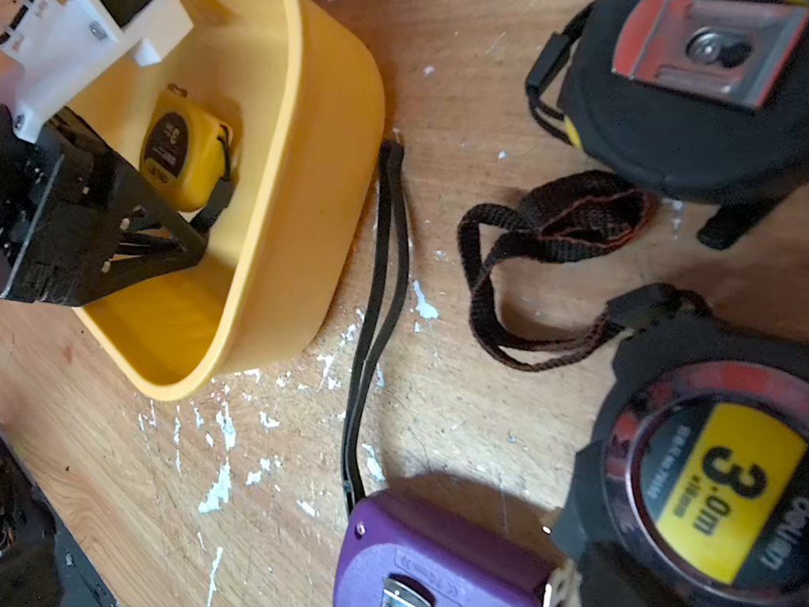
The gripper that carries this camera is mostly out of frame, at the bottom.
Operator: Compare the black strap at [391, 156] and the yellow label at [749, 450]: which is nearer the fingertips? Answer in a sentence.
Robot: Given the black strap at [391, 156] and the yellow label at [749, 450], the closer one to the gripper is the yellow label.
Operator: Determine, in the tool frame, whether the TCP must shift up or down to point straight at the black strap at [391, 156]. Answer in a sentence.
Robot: To aim directly at the black strap at [391, 156], the end effector must shift, in its own frame, up.
